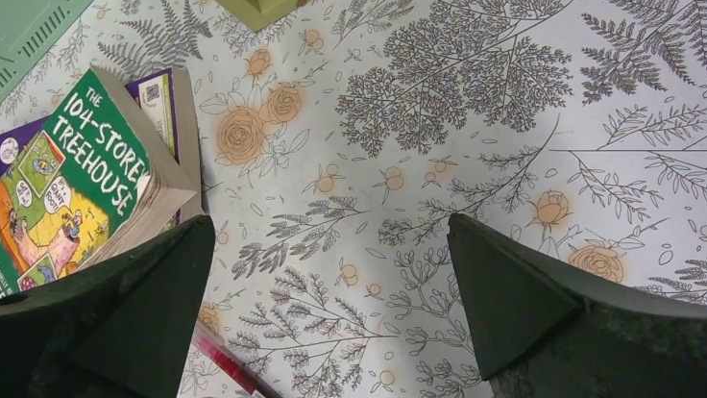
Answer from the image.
In terms of the image's left and right, which way does the red pen @ column 230, row 360 go to reach the books @ column 66, row 186?
Answer:
left
With respect to the red pen @ column 230, row 360, does the books @ column 66, row 186 appear down or up in the frame?
Answer:
up
